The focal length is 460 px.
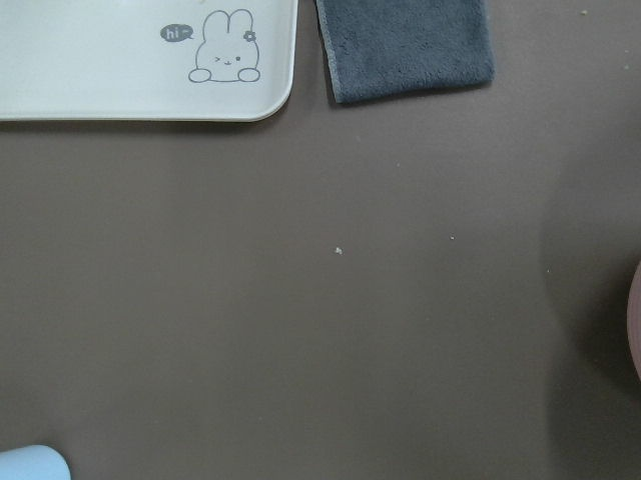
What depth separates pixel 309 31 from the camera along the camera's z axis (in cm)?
37.3

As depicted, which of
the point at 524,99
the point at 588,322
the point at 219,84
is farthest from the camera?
the point at 219,84

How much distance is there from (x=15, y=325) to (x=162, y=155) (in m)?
0.183

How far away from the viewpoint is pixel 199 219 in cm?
36.6

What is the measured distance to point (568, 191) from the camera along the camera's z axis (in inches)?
13.09

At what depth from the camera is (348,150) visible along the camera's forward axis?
35.7cm

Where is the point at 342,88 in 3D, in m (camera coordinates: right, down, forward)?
(0.015, -0.114, 0.350)

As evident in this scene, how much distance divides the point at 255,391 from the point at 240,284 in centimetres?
8.0

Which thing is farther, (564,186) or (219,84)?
(219,84)

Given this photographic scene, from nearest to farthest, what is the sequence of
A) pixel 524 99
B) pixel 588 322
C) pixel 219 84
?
pixel 588 322 → pixel 524 99 → pixel 219 84

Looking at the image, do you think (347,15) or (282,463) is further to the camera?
(347,15)

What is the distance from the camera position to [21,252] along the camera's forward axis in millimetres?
383

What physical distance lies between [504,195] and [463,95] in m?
0.082

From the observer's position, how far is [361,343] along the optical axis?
1.111ft

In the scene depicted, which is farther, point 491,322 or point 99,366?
point 99,366

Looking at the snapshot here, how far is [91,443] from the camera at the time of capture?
355mm

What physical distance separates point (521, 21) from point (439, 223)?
0.550ft

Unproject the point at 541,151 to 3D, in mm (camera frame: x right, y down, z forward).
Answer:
(160, -64, 338)

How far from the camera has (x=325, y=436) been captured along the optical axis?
1.096 ft

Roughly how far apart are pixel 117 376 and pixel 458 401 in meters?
0.257

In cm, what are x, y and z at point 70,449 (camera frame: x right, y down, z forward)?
(-19.4, 16.4, 35.7)

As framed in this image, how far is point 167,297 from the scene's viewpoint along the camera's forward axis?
0.362 meters

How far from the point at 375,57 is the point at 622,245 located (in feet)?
0.735
